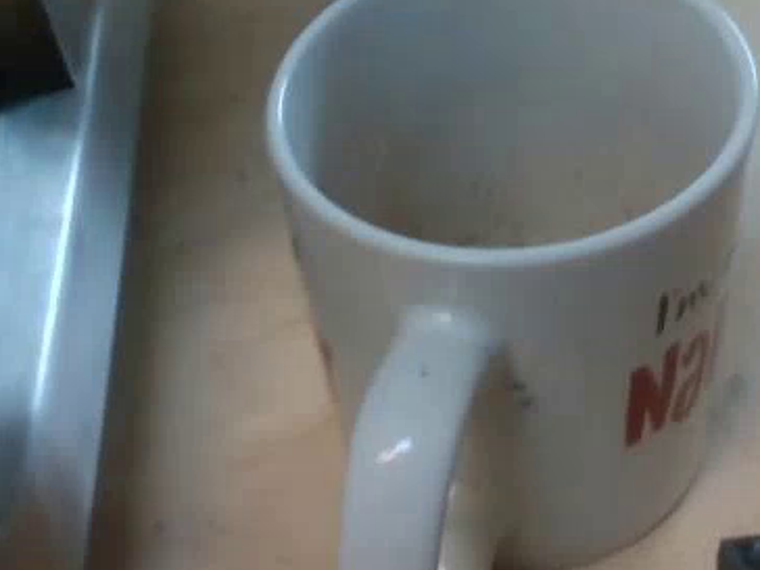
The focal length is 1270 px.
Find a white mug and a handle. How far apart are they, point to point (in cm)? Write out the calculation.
White mug: pixel (510, 128), depth ≈ 26.2 cm
Handle: pixel (418, 560), depth ≈ 18.6 cm
Difference across the image ≈ 8.0 cm
Depth difference = 26.2 − 18.6 = 7.6 cm
Straight-line distance = √(difference across the image² + depth difference²) = √(8.0² + 7.6²) = 11.0 cm
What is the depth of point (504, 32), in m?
0.246
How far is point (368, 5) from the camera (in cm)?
23.5
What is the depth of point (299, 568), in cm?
26.6
